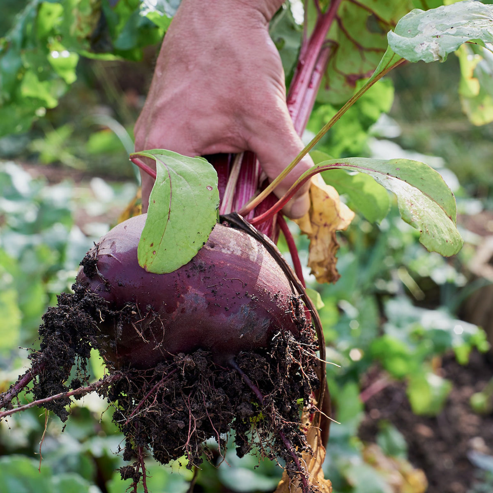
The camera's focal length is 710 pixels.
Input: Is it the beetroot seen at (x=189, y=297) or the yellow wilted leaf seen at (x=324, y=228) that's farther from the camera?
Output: yellow wilted leaf
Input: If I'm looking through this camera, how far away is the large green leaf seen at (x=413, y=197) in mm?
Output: 376
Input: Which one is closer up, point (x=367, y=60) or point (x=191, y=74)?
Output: point (x=191, y=74)
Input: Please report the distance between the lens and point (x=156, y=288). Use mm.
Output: 401
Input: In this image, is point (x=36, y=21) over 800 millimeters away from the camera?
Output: no
